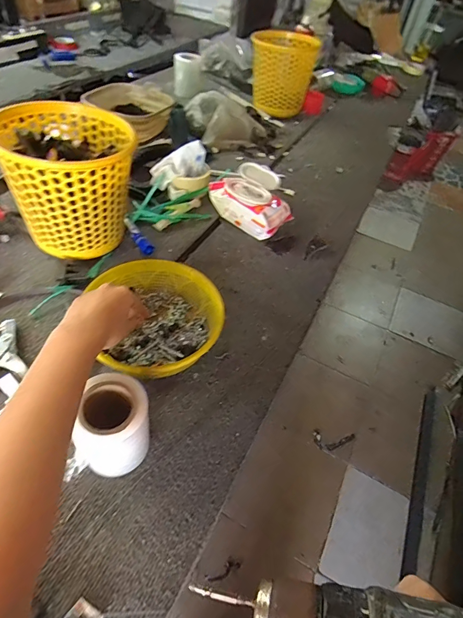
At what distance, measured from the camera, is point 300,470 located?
1533mm

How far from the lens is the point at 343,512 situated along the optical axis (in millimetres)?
1449

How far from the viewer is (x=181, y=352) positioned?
489mm

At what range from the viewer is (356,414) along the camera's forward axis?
1839 mm

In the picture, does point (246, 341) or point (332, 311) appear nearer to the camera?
point (246, 341)

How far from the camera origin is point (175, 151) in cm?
82.2

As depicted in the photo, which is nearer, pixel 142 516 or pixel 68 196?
pixel 142 516

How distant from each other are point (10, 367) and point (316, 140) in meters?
1.07

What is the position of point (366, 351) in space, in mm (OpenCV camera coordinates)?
(776, 245, 2064)

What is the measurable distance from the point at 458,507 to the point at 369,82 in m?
1.87

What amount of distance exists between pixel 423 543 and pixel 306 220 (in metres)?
1.36

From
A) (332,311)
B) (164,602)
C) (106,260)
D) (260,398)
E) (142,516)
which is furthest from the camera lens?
(332,311)

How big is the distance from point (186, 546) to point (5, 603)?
0.23 m

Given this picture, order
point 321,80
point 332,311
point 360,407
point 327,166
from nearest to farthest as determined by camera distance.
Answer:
point 327,166 → point 321,80 → point 360,407 → point 332,311

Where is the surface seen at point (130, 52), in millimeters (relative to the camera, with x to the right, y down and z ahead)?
(-584, -1492, 2088)

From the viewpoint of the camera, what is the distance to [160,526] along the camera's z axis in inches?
15.33

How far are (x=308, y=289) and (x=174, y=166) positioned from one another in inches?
16.35

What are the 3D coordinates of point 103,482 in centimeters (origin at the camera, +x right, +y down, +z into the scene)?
(-14.7, 19.8, 41.2)

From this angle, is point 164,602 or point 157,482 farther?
point 157,482

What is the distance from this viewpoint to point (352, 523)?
1.42 meters

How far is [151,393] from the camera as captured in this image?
1.607 feet

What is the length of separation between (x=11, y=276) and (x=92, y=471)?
0.36m

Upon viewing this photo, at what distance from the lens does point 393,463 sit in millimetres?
1655
